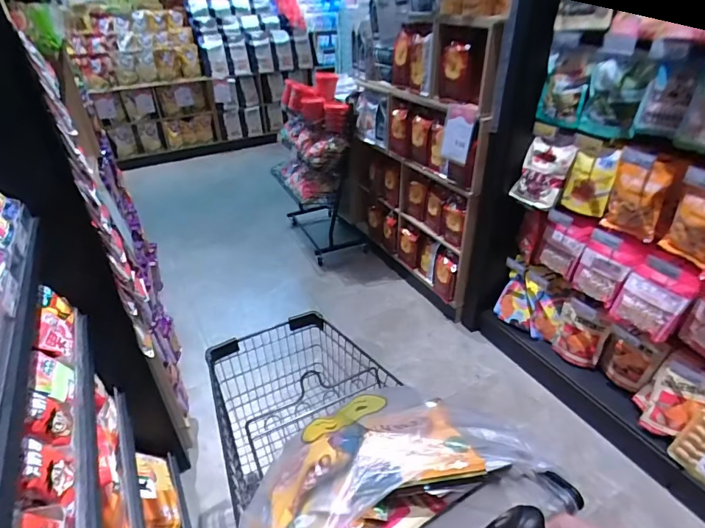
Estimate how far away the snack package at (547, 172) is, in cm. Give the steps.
Endpoints: (563, 134), (530, 206)
True size ≈ 30.3 cm
Size in pixels = √((563 - 530)² + (206 - 134)²) = 79 px
Focal length ≈ 420 px
Depth = focal length · true size / size in pixels = 420 · 30.3 / 79 = 161.1 cm
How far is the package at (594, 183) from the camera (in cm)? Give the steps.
Endpoints: (603, 148), (583, 215)
True size ≈ 25.0 cm
Size in pixels = √((603 - 583)² + (215 - 148)²) = 70 px
Depth = focal length · true size / size in pixels = 420 · 25.0 / 70 = 150.0 cm
